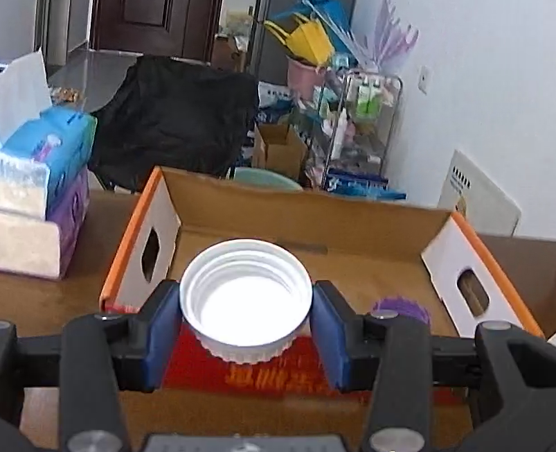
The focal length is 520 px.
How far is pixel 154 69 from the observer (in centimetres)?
168.2

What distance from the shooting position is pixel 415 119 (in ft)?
6.216

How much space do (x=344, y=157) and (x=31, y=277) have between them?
180.8 centimetres

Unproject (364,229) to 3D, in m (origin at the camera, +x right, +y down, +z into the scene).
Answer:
(0.093, 0.005, 0.555)

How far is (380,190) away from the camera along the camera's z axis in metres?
1.972

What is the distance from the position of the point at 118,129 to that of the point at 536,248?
4.374 ft

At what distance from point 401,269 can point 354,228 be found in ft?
0.238

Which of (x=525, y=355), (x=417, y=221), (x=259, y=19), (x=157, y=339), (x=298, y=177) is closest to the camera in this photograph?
(x=525, y=355)

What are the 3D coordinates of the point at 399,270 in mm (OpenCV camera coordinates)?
(132, 50, 557)

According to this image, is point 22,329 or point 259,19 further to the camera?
point 259,19

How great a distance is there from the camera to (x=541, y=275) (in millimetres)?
602

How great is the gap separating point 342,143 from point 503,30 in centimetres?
90.9

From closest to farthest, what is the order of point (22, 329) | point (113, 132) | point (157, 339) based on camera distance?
point (157, 339) < point (22, 329) < point (113, 132)

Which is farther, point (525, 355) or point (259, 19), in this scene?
point (259, 19)

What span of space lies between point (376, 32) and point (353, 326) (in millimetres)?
2512

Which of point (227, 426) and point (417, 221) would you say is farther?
point (417, 221)

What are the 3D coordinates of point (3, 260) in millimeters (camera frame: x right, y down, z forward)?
(-242, 36, 414)

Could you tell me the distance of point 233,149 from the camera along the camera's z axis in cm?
156.7

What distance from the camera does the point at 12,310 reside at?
0.382 m

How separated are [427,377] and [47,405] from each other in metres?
0.309

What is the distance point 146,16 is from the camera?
427.0 centimetres

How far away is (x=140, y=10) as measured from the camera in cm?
423.7

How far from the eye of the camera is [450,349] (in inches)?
4.08
